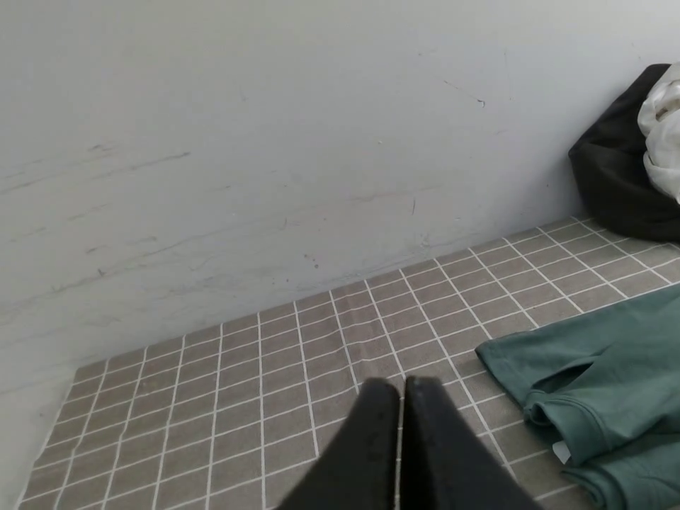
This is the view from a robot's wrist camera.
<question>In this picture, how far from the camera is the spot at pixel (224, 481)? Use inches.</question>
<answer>Somewhere near 22.0 inches.</answer>
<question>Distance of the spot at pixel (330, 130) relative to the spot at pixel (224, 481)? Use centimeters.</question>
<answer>roughly 41.1 centimeters</answer>
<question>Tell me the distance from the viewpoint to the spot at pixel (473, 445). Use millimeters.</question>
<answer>Around 88 millimeters.</answer>
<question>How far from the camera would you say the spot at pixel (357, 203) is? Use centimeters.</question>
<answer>Roughly 80.7 centimeters from the viewpoint.</answer>
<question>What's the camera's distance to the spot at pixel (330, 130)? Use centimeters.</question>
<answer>Somewhere near 76.7 centimeters.</answer>
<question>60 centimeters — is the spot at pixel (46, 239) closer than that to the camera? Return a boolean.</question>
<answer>False</answer>
